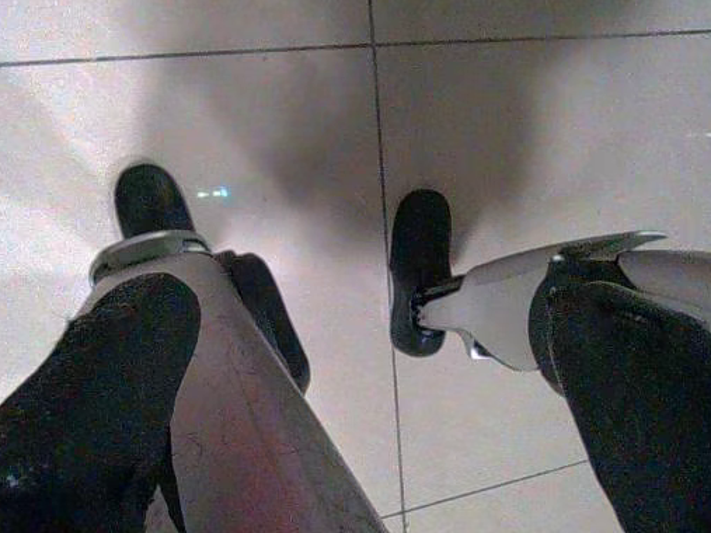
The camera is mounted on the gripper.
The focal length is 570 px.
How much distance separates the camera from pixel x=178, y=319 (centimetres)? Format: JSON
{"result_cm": 9.7}
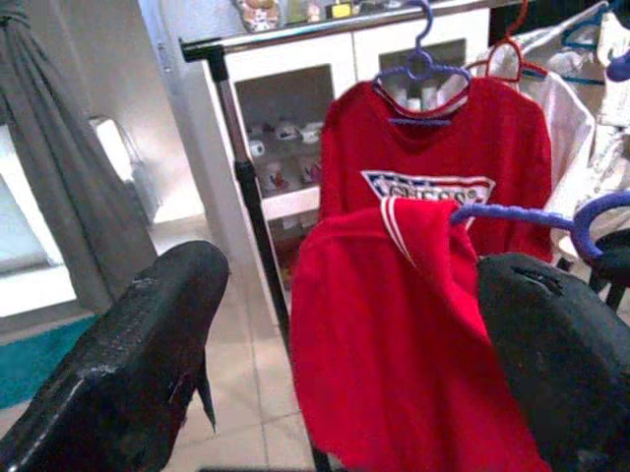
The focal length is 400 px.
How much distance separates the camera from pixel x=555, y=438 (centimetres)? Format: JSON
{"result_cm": 7.2}
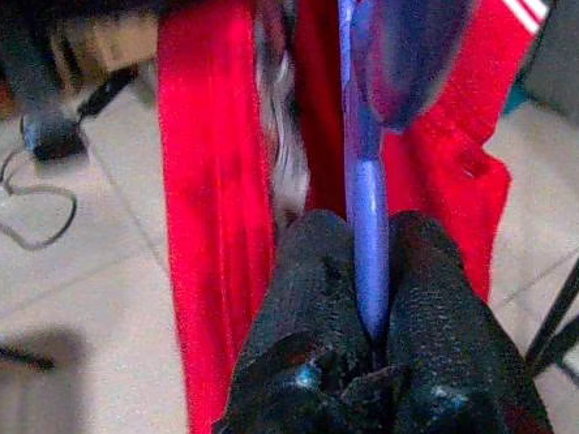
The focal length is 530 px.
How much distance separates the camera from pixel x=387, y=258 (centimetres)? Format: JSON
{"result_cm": 7.2}
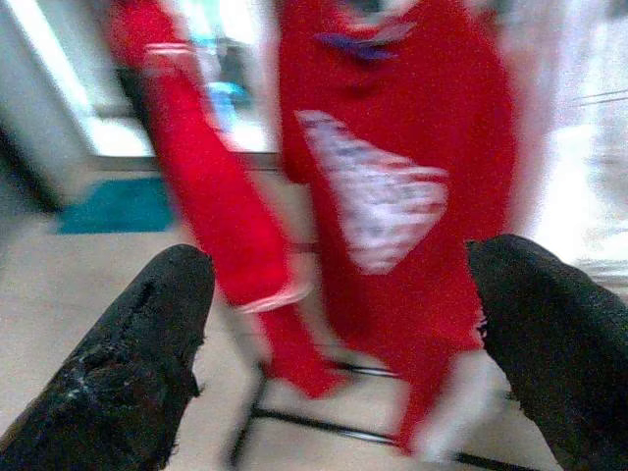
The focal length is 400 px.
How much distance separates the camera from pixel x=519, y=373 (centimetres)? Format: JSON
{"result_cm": 8.1}
